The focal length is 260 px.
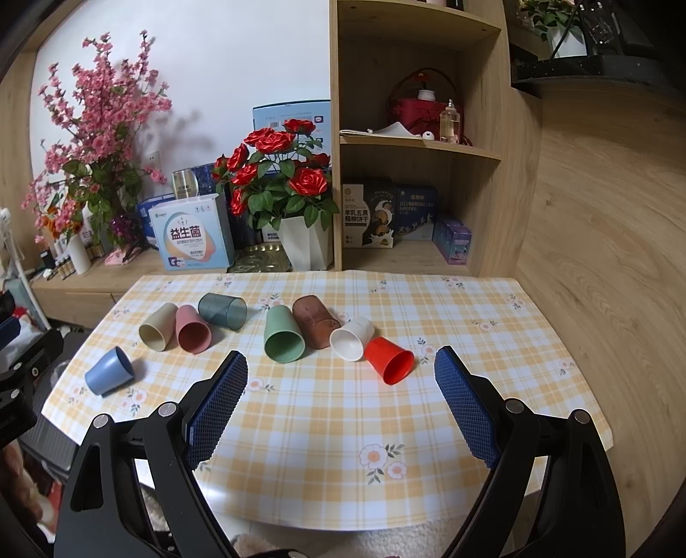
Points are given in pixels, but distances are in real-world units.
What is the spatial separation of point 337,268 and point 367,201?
0.27 meters

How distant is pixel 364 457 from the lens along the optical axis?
1.018 ft

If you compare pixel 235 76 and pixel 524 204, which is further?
pixel 235 76

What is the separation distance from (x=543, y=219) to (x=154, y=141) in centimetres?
145.7

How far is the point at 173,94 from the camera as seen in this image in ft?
2.36

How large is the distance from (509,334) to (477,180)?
46.0 cm

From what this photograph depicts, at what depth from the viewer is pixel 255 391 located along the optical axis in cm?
40.7

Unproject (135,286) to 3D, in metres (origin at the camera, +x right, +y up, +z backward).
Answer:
(-0.673, -0.004, -0.689)

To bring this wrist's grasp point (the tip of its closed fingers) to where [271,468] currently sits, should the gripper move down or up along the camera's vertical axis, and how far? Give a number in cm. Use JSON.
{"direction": "down", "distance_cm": 21.5}

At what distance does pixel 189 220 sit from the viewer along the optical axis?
728 mm

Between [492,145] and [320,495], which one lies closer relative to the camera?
[320,495]

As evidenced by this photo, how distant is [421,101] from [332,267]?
58.4 cm

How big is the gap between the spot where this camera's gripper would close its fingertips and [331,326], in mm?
342

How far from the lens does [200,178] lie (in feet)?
2.50

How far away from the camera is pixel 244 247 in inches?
36.78

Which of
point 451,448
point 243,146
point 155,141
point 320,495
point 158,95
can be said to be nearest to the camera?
point 320,495

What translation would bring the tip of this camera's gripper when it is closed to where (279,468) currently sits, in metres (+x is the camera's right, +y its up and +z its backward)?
(-0.082, -0.214, -0.165)

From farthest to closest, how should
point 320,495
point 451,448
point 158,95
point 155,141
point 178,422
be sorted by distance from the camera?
point 155,141 > point 158,95 > point 451,448 > point 320,495 > point 178,422

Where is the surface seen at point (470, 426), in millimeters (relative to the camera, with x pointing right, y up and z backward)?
(46, -49, -74)

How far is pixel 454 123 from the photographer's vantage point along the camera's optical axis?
57.3 cm

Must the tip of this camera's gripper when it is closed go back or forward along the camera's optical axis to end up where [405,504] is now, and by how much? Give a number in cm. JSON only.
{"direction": "forward", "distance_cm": 11.5}

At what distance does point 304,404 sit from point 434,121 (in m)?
0.80

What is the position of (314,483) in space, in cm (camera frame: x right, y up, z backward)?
(-3.1, -26.1, -27.8)

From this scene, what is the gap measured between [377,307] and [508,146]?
538 millimetres

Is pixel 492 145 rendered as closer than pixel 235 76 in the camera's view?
Yes

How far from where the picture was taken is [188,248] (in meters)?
0.78

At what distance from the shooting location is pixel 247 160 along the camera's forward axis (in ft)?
1.83
